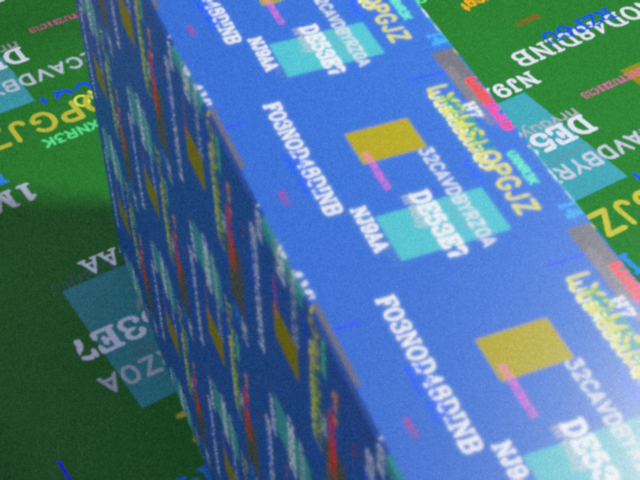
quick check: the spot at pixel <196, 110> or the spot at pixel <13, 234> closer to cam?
The spot at pixel <196, 110>.
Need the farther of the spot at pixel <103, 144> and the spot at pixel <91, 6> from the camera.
The spot at pixel <103, 144>.
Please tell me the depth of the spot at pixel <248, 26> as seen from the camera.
32 cm.
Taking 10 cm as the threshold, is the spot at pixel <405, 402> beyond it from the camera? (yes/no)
Yes.
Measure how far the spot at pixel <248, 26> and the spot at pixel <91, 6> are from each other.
13 cm.
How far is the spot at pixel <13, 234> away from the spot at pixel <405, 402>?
36 cm.
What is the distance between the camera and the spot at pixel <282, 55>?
31 cm.
